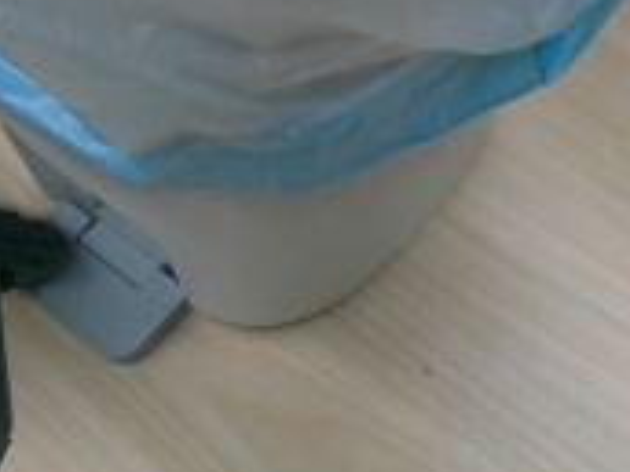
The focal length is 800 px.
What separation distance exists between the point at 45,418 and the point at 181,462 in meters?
0.052

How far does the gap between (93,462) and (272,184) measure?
14.4 cm

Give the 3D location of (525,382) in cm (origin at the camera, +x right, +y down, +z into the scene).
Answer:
(7.6, 5.3, 28.9)

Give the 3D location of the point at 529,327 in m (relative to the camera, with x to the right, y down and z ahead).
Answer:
(0.080, 0.034, 0.300)

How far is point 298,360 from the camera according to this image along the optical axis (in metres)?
0.293

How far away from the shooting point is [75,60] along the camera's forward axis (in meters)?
0.139

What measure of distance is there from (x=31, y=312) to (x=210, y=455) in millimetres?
91

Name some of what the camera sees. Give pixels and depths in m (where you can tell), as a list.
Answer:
- blue band (291, 140)
- pedal (119, 279): 0.297 m

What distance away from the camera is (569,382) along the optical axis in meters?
0.289

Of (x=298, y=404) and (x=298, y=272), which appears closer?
(x=298, y=272)

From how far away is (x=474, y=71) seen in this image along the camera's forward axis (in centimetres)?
19.5

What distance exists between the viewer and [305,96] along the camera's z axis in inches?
6.46

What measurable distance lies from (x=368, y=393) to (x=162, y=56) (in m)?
0.177

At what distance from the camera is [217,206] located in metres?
0.213

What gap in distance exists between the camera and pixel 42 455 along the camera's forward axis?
0.906 feet

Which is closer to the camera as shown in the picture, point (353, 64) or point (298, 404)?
point (353, 64)

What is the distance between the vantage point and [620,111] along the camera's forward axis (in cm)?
34.9

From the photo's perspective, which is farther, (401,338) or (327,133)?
(401,338)
